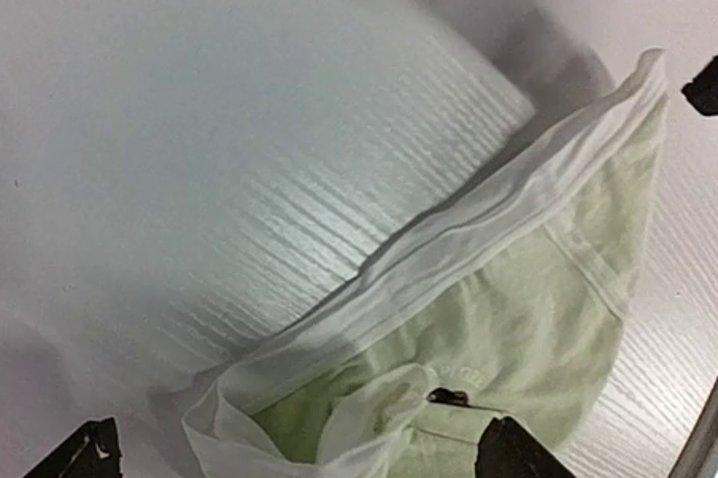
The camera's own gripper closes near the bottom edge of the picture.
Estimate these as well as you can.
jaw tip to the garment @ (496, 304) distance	9.6 cm
